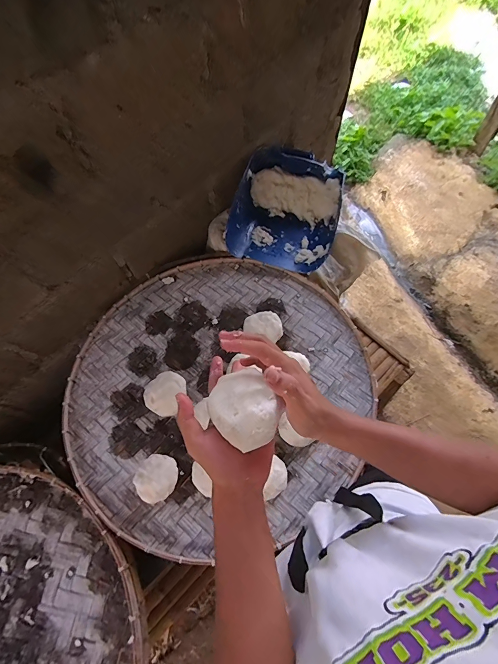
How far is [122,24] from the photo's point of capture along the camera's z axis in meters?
0.514

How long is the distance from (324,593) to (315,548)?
0.204 m

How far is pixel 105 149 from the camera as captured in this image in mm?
623

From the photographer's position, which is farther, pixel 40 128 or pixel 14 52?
pixel 40 128

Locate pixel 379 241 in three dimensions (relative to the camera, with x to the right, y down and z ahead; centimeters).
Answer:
(70.2, -48.9, 178.1)

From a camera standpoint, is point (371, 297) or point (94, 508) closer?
point (94, 508)

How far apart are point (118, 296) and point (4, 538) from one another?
0.584 m

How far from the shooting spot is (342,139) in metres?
1.821

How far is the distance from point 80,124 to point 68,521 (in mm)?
754

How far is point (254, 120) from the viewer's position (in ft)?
2.803

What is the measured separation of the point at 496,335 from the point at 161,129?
1.562 metres

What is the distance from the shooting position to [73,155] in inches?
23.32

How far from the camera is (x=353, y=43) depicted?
93.5 cm

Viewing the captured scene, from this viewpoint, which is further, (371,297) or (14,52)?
(371,297)

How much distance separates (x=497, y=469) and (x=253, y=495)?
0.263 m

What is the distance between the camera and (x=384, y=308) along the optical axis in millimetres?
1549

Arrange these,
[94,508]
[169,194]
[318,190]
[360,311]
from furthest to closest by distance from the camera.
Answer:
[360,311], [318,190], [169,194], [94,508]

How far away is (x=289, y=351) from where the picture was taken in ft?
2.637

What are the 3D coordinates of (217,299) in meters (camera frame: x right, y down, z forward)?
(-0.084, -0.089, 0.892)

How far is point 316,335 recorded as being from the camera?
2.718 ft

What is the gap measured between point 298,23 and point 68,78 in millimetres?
557

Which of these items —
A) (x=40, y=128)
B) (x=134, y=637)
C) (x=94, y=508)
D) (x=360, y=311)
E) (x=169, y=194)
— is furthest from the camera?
(x=360, y=311)

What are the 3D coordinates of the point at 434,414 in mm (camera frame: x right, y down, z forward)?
(752, 334, 1339)
